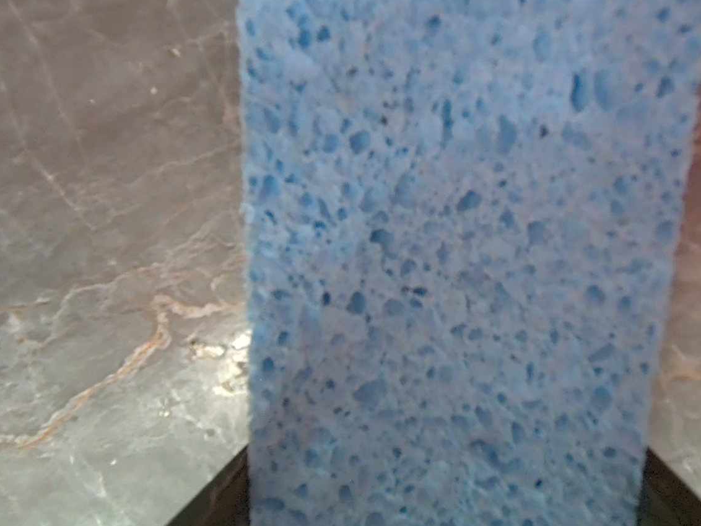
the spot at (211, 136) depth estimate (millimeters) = 92
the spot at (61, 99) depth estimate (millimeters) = 96
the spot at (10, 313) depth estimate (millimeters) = 111
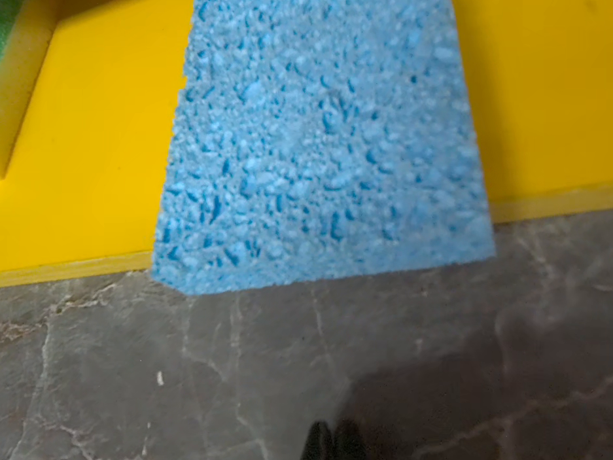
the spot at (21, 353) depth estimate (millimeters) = 152
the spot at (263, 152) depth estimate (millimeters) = 104
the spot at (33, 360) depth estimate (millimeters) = 149
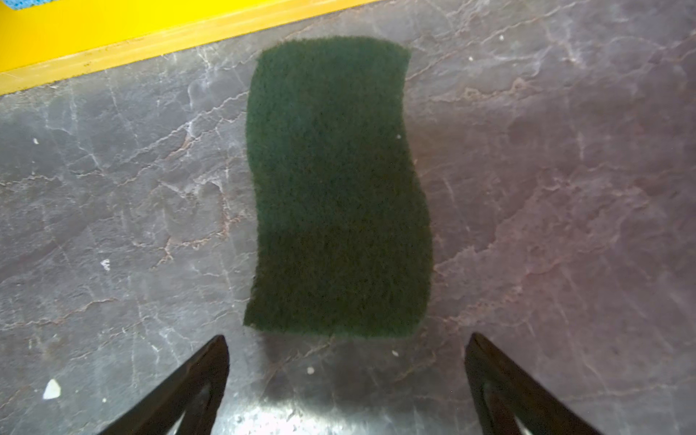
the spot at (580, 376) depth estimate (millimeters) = 101
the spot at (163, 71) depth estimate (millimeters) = 133
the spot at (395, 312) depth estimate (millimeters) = 89
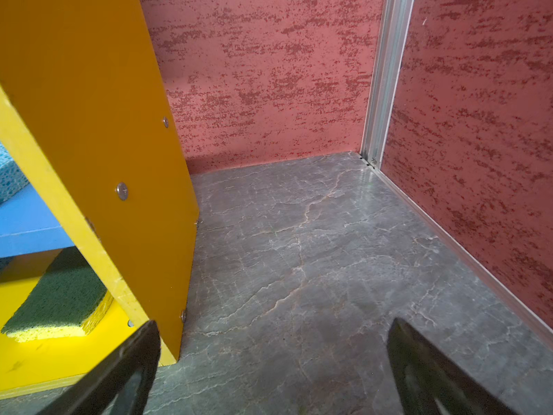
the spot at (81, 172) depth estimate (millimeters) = 108
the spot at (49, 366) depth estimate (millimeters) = 186
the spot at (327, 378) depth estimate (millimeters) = 184
